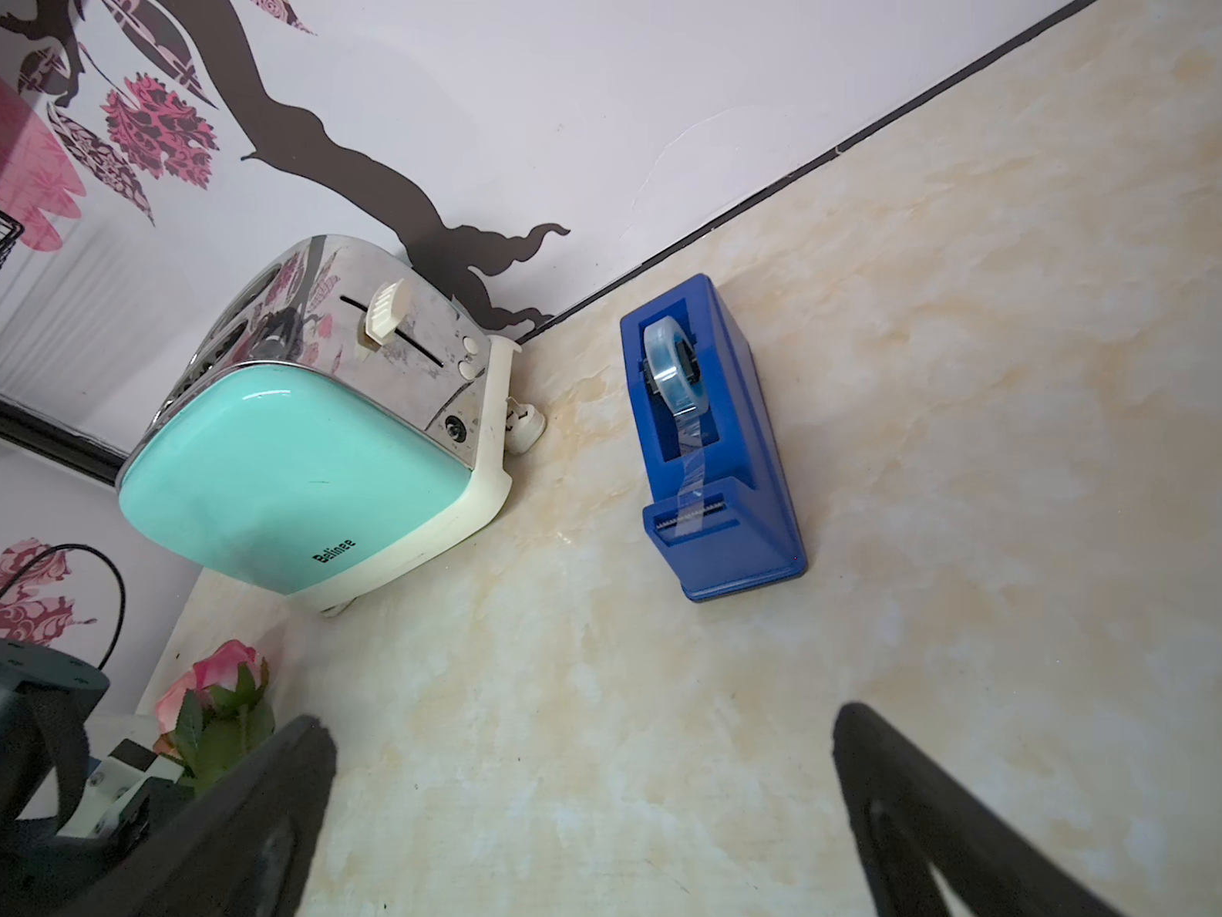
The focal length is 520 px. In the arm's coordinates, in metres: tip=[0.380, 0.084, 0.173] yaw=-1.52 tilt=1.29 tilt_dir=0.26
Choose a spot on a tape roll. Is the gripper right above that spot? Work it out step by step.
Tape roll: pixel (672, 364)
Where the gripper would land: (840, 857)
Offset right in the image ≈ 0.001 m
Offset up in the image ≈ 0.175 m
Image right, in the arm's axes = (cos(yaw), sin(yaw)) = (cos(-1.52), sin(-1.52)) = (0.051, -0.999)
Image up, in the arm's axes = (-sin(yaw), cos(yaw)) = (0.999, 0.051)
Move = offset right · image right + offset up · image up = 0.001 · (0.051, -0.999) + 0.175 · (0.999, 0.051) = (0.175, 0.008) m
New position = tip + move = (0.380, 0.084) + (0.175, 0.008) = (0.555, 0.092) m
Length of the move = √(0.175² + 0.008²) = 0.175 m
Lined up (within 0.02 m)? 0.175 ≥ 0.02, so no
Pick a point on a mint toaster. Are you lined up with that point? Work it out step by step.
Mint toaster: pixel (309, 481)
Where the gripper would land: (840, 857)
Offset right in the image ≈ -0.240 m
Offset up in the image ≈ 0.186 m
Image right, in the arm's axes = (cos(yaw), sin(yaw)) = (cos(-1.52), sin(-1.52)) = (0.051, -0.999)
Image up, in the arm's axes = (-sin(yaw), cos(yaw)) = (0.999, 0.051)
Move = offset right · image right + offset up · image up = -0.240 · (0.051, -0.999) + 0.186 · (0.999, 0.051) = (0.174, 0.249) m
New position = tip + move = (0.380, 0.084) + (0.174, 0.249) = (0.554, 0.333) m
Length of the move = √(0.174² + 0.249²) = 0.304 m
Lined up (within 0.02 m)? 0.304 ≥ 0.02, so no
